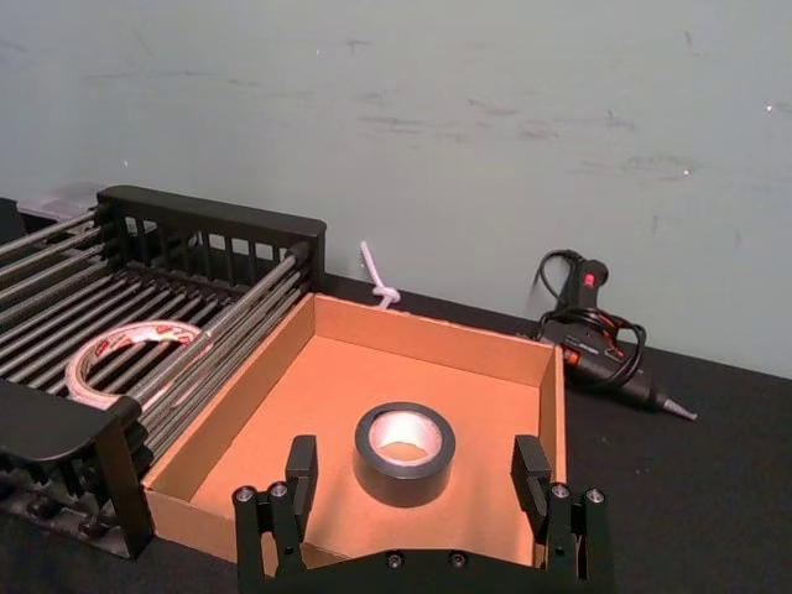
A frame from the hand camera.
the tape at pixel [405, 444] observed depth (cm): 31.3
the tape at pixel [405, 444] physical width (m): 0.054
